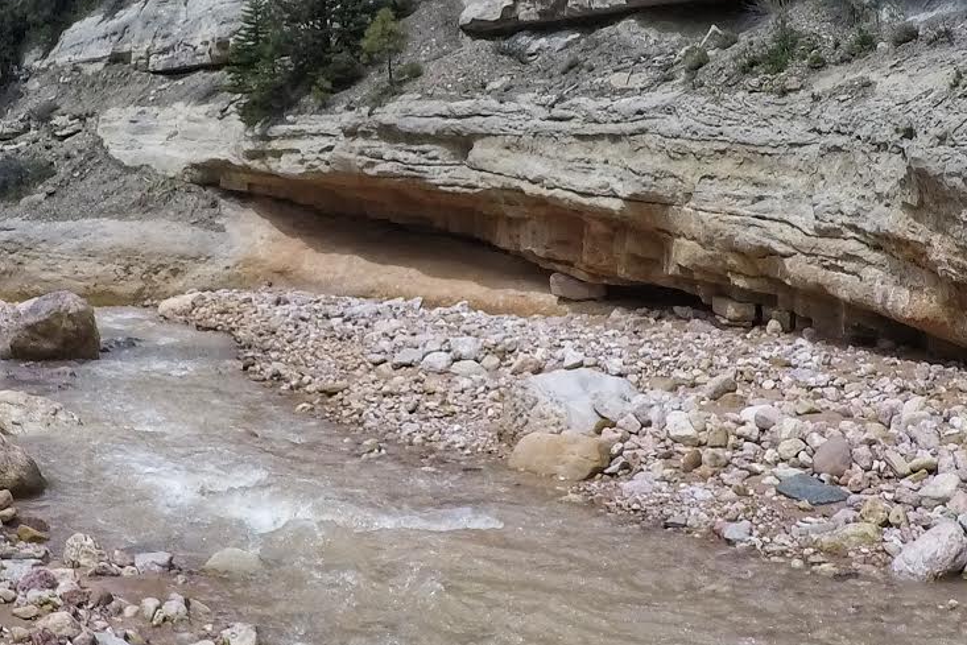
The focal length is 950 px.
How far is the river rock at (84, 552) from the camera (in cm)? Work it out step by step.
Endpoints: (62, 555), (106, 555)
True size ≈ 28.4 cm
Apparent size = 106 - 62 = 44 px
Depth = focal length * true size / apparent size = 950 * 28.4 / 44 = 613.2 cm
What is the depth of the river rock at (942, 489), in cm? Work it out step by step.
Endpoints: (921, 498), (959, 478)
True size ≈ 32.3 cm
Apparent size = sqrt((959 - 921)^2 + (498 - 478)^2) = 43 px
Depth = focal length * true size / apparent size = 950 * 32.3 / 43 = 713.6 cm
